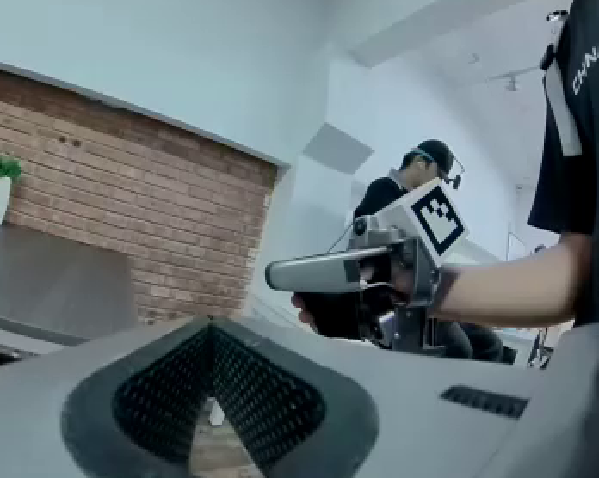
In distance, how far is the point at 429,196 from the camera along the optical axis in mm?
244

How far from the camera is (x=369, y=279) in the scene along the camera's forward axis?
9.43 inches

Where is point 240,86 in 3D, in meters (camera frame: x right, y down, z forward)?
(-0.267, -0.778, 1.165)

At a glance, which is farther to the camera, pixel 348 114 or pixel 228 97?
pixel 348 114

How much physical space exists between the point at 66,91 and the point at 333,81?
53.91 inches

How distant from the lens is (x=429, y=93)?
7.547 ft

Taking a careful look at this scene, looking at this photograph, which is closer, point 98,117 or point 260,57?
point 98,117

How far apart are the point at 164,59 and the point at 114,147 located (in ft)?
1.621

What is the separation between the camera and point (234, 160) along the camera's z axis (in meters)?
1.343

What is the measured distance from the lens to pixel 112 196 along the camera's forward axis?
0.969 metres

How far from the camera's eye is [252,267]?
4.907 ft

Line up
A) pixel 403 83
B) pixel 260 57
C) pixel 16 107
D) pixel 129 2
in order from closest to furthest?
pixel 16 107, pixel 129 2, pixel 260 57, pixel 403 83

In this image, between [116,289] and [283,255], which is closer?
[116,289]

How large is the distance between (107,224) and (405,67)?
101.22 inches

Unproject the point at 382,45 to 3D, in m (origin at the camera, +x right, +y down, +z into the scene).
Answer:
(0.545, -1.046, 1.274)

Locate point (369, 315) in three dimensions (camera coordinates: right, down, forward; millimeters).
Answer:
(67, 72, 256)

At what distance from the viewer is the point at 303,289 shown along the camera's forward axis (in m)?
0.219

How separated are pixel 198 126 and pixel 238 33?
24.35 inches

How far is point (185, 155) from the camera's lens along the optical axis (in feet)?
3.819

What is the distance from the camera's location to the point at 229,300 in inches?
56.30

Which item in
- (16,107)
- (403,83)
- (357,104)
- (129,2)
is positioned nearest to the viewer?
(16,107)

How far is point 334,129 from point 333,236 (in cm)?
58.7

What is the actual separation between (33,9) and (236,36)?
1.064 m
